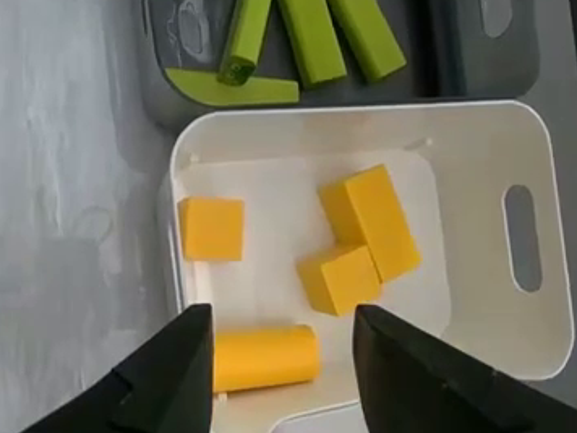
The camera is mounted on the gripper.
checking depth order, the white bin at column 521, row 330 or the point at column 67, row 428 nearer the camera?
The closer one is the point at column 67, row 428.
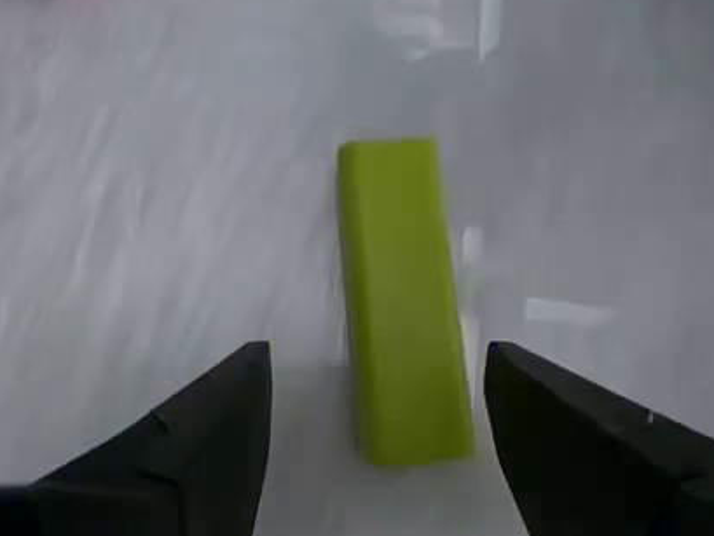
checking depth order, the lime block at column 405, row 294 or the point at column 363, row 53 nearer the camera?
The closer one is the lime block at column 405, row 294.
